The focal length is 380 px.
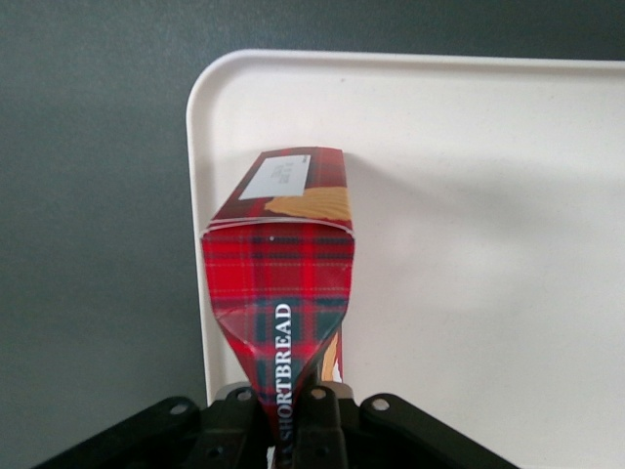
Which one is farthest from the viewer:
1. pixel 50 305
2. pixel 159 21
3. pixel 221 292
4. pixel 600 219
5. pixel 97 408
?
pixel 97 408

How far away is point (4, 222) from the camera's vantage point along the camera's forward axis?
0.219 m

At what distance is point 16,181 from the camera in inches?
8.31

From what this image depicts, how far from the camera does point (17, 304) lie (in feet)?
0.772

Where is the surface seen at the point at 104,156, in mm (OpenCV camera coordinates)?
(-114, -45, 205)

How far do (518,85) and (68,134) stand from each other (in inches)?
9.24

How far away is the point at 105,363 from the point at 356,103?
22.5cm

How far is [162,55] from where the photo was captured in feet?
0.617

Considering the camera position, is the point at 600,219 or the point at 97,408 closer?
the point at 600,219

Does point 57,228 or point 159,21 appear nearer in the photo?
point 159,21

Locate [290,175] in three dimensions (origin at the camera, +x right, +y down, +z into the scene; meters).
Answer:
(-0.009, -0.024, 0.139)

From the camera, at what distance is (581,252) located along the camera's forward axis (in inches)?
8.35

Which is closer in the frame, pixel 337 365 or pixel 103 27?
pixel 103 27

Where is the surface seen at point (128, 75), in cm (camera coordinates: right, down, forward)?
(-9.5, -8.4, 19.2)

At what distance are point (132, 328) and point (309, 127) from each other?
165 mm

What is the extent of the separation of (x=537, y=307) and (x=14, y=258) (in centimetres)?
31.4

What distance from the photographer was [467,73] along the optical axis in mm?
187

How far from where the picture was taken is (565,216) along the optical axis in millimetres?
206

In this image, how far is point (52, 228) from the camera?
219 mm

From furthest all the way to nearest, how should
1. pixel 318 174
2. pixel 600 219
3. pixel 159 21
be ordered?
1. pixel 600 219
2. pixel 159 21
3. pixel 318 174

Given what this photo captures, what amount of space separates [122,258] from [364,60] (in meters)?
0.174

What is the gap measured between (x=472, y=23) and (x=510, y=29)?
18 millimetres

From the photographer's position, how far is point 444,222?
20.9 centimetres
